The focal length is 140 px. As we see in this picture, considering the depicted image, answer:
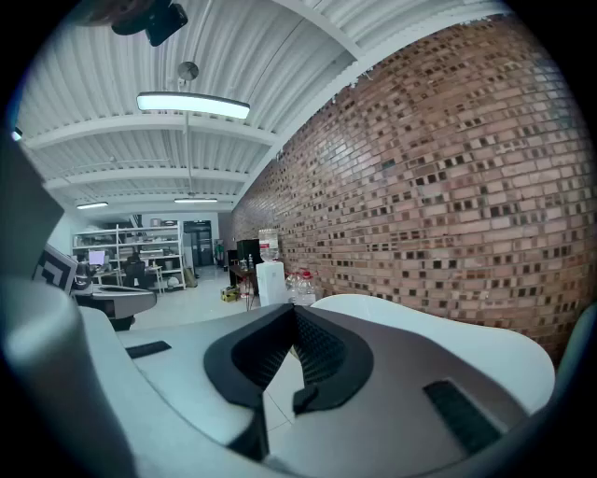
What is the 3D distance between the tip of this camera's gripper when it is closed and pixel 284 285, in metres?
1.821

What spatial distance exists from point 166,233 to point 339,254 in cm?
533.8

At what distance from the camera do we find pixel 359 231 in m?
1.014

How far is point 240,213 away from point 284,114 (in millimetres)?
2919

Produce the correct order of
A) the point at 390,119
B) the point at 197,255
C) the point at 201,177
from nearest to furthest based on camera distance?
the point at 390,119
the point at 201,177
the point at 197,255

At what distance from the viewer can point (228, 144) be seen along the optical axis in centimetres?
215.0

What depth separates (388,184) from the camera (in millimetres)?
799

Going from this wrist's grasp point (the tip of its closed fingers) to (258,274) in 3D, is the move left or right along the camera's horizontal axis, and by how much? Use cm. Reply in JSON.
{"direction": "left", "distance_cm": 47.0}

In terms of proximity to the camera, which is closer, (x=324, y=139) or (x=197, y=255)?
(x=324, y=139)

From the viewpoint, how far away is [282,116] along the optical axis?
171.7 centimetres

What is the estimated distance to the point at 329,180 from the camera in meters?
1.219

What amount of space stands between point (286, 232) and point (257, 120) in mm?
1737

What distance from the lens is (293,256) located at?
1792 mm

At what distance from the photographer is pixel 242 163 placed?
114.01 inches

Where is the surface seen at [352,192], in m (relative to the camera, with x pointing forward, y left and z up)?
(1.041, -0.458, 0.325)

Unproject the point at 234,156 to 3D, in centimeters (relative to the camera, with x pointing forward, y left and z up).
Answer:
(255.7, 121.9, 159.4)

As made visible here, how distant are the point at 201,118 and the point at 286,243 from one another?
214.4 cm

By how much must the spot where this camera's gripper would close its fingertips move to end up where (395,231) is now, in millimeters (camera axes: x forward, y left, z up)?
(687, -657, 66)

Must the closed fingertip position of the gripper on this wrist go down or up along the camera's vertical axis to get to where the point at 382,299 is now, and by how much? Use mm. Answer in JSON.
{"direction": "down", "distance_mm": 414}

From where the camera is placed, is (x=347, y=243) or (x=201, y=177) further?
(x=201, y=177)

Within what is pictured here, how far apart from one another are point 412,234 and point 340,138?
0.970 meters

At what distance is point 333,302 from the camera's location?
88.5 centimetres

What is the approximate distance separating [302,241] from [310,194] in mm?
530

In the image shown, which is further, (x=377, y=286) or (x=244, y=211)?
(x=244, y=211)

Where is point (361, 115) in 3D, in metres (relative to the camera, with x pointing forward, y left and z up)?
(0.861, -0.537, 0.946)

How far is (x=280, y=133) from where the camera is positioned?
2051 millimetres

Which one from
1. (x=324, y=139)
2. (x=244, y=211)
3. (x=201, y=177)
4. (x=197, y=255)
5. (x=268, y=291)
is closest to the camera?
(x=324, y=139)
